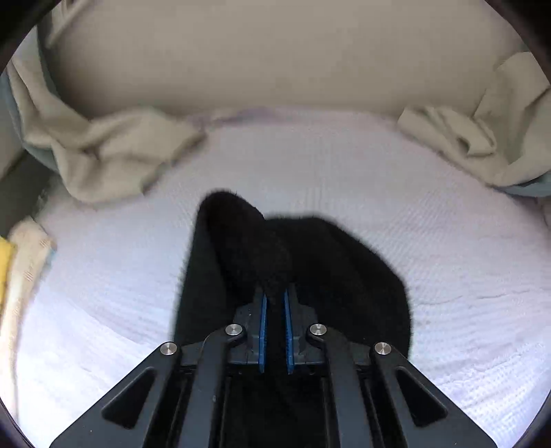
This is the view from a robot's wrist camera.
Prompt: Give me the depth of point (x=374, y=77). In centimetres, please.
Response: 26.9cm

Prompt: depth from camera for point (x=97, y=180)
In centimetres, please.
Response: 29.4cm

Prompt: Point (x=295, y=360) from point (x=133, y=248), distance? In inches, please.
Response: 8.8in

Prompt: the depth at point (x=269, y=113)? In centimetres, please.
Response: 35.4cm

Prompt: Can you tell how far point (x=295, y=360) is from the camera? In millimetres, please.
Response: 65mm

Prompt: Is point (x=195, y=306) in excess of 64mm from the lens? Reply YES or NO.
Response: YES

